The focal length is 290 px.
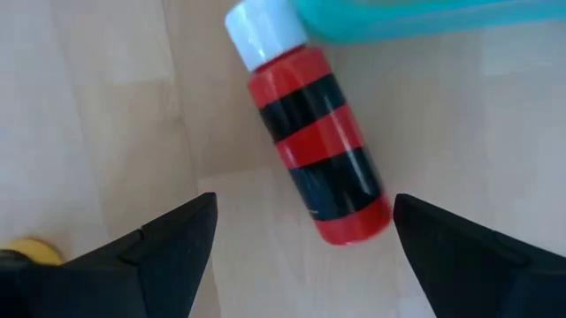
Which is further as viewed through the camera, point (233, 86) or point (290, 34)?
point (233, 86)

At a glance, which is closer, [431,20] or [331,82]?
[331,82]

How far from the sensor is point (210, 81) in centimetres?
13.2

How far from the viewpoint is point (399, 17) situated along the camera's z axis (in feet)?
0.412

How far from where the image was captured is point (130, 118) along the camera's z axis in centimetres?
13.4

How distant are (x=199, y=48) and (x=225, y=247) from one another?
0.318 ft

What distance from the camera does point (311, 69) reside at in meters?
0.095

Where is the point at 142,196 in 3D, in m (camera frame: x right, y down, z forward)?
(-0.068, 0.019, 0.140)

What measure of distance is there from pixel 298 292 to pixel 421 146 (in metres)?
0.097

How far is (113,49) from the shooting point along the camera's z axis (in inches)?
5.07

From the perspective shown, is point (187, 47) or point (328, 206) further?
point (187, 47)

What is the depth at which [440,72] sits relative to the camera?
5.26 inches

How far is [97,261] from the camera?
58 millimetres

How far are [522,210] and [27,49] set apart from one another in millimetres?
250

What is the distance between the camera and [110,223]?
14.2cm

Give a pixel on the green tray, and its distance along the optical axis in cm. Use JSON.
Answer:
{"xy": [424, 18], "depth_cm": 12.8}

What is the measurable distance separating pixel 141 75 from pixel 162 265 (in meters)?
0.097

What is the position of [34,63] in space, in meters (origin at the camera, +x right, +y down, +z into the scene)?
(-0.112, -0.043, 0.129)
